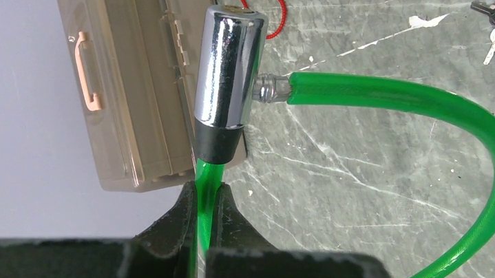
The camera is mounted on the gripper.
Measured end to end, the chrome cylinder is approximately 0.04 m.
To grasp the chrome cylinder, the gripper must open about 0.02 m.
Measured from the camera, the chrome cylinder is 0.09 m away.
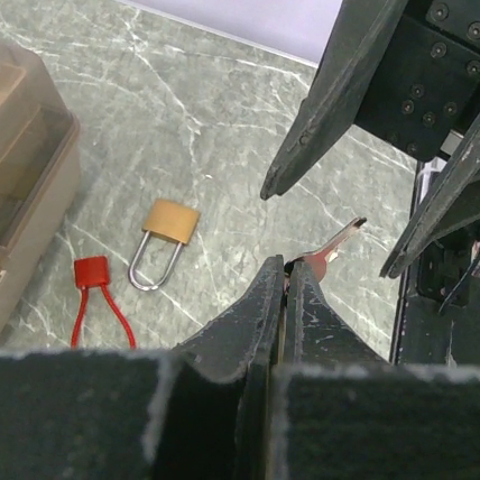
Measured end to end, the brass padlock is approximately 0.11 m.
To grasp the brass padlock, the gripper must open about 0.05 m.
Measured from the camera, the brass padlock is 0.59 m away.
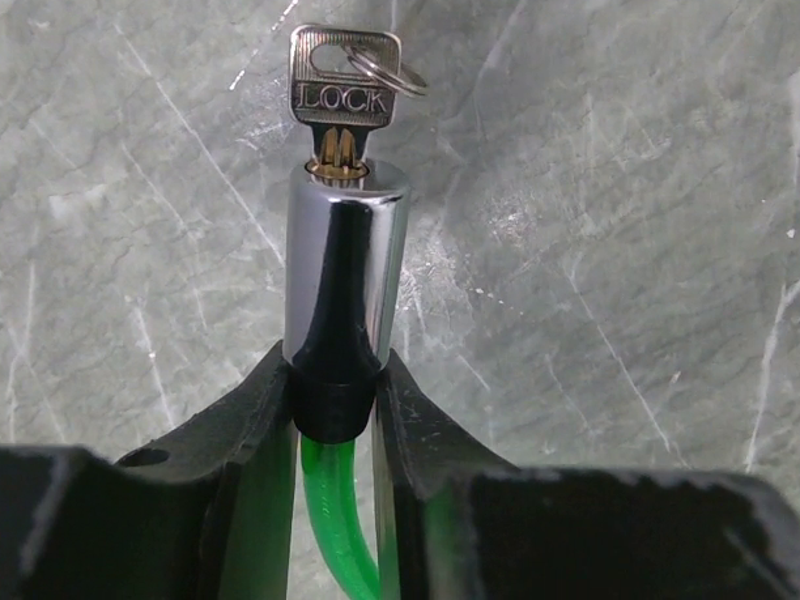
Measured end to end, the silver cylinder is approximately 0.04 m.
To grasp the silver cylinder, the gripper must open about 0.02 m.
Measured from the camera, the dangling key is 0.10 m away.
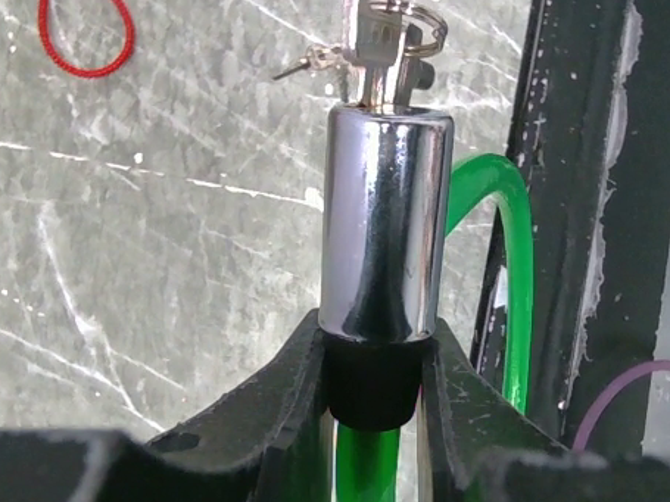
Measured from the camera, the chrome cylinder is 0.10 m away.
